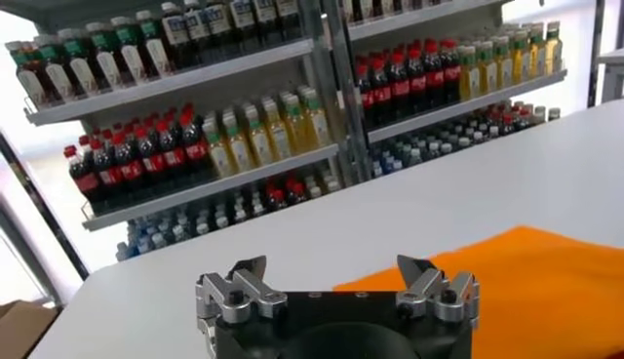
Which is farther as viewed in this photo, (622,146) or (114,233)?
(114,233)

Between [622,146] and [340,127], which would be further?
[340,127]

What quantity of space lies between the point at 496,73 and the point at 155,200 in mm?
1327

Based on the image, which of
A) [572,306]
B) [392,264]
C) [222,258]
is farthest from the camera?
[222,258]

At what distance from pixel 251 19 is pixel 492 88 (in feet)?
3.06

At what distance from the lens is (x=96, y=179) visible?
3.352ft

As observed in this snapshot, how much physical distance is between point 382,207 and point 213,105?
101.8 cm

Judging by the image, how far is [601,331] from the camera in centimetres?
26.6

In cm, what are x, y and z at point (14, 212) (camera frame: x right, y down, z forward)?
(-147.8, 13.6, 158.3)

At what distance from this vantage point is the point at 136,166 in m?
1.03

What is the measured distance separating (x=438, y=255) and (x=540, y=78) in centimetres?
122.2

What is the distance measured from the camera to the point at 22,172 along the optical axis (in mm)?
880

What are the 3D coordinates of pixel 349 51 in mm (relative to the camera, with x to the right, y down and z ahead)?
(111, -394, 951)

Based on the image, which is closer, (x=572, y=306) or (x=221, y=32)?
(x=572, y=306)

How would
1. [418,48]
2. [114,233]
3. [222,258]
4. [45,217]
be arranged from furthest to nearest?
[114,233] > [418,48] > [45,217] > [222,258]

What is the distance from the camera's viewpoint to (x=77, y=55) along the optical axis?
949 mm

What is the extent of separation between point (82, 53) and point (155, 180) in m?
0.43

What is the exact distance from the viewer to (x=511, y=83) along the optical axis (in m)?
1.25

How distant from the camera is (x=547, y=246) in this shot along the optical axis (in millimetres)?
375

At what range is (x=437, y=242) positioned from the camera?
0.43m

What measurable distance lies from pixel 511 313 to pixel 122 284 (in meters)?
0.54

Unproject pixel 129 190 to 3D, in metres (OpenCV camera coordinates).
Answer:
(-0.605, 0.020, 1.060)

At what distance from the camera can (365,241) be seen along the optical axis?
46.9 cm
